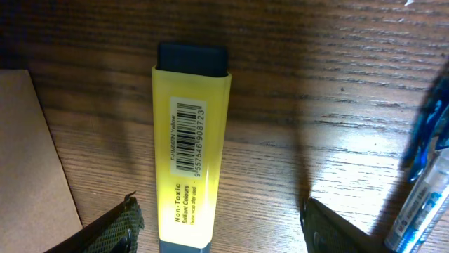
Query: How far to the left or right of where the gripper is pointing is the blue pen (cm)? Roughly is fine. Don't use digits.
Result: right: seven centimetres
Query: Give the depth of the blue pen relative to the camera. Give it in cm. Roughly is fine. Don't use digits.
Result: eight centimetres
